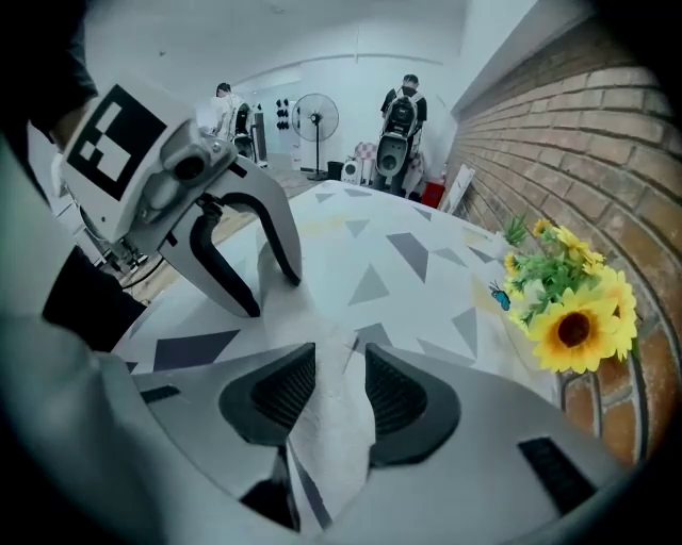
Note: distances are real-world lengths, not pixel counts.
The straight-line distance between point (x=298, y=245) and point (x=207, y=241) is 8.0 cm.
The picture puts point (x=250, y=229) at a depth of 28.2 cm.
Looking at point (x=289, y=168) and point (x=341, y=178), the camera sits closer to point (x=341, y=178).
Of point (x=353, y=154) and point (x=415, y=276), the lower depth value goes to point (x=415, y=276).
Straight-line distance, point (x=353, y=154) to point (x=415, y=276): 293.8 cm.
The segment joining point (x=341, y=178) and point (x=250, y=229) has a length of 285.9 cm.
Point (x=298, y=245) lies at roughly 13.3 cm from the camera.
